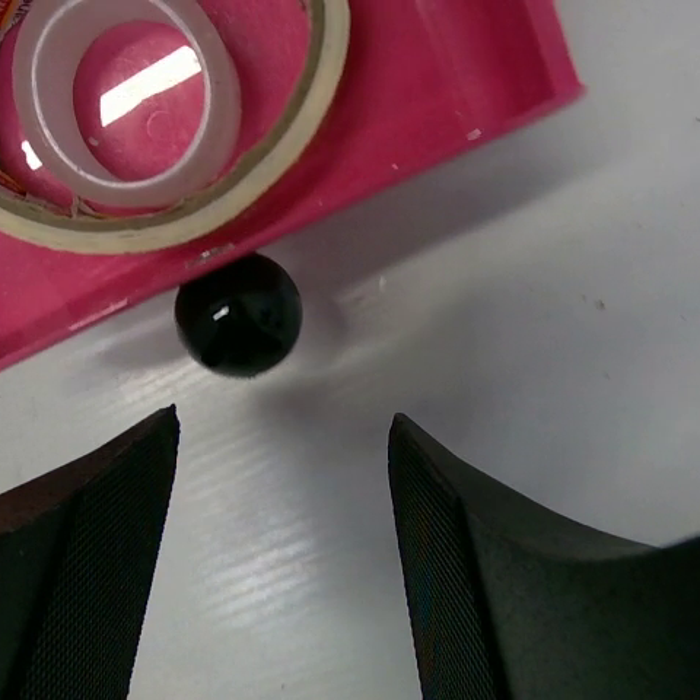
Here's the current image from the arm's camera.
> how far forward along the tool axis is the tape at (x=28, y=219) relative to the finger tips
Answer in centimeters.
2.9
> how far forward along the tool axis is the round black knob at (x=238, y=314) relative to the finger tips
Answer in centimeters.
0.8
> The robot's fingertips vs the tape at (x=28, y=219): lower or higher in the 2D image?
lower
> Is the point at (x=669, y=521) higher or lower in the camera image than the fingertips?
lower
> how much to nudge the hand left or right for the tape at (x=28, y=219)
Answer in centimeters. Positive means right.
-6.0
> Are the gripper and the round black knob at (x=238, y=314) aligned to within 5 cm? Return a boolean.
true
